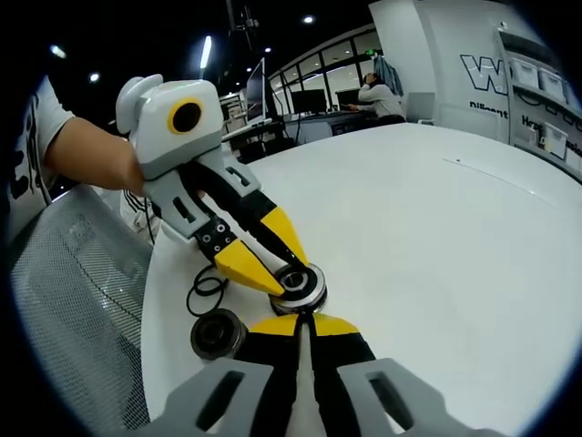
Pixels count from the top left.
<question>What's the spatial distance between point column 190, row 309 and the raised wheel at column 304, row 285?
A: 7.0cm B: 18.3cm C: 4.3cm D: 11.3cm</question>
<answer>D</answer>
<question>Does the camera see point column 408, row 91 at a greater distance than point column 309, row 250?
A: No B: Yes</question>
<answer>B</answer>
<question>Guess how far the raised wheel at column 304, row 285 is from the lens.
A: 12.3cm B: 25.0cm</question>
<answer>A</answer>
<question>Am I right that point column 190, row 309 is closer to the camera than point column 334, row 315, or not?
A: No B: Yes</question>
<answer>A</answer>
